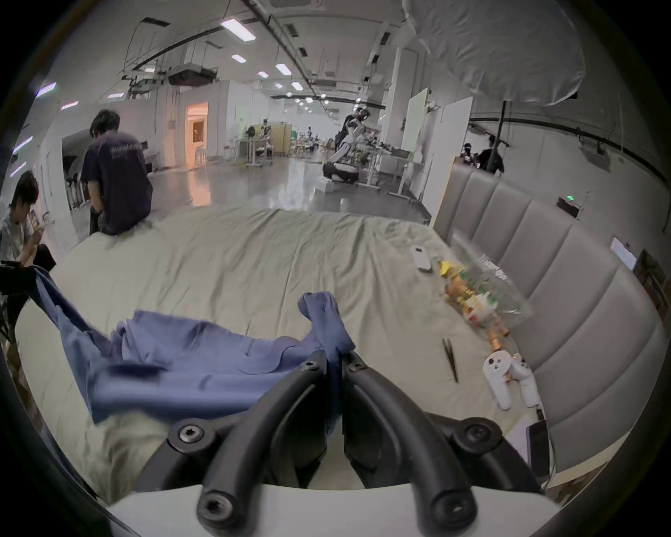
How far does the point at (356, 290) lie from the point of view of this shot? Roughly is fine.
50cm
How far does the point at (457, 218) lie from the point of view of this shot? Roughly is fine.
71cm
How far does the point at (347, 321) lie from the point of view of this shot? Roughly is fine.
41cm
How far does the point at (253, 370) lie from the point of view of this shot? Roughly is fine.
28cm
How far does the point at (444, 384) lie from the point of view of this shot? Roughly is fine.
30cm
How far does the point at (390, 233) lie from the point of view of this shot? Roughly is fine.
81cm
